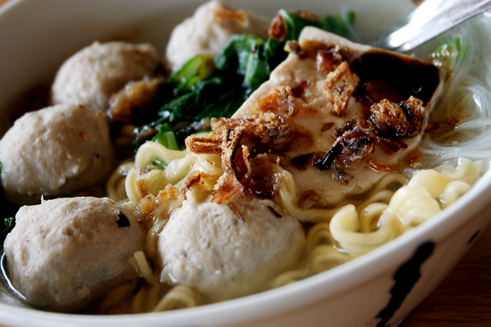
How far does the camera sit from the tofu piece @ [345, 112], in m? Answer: Roughly 0.193 m.
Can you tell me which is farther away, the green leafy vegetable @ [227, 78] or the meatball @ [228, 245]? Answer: The green leafy vegetable.
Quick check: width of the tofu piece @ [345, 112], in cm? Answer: Roughly 5.5 cm.
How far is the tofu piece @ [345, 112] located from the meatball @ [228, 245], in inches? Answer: Roughly 2.1 in.
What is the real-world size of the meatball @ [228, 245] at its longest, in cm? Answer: Roughly 3.2 cm.
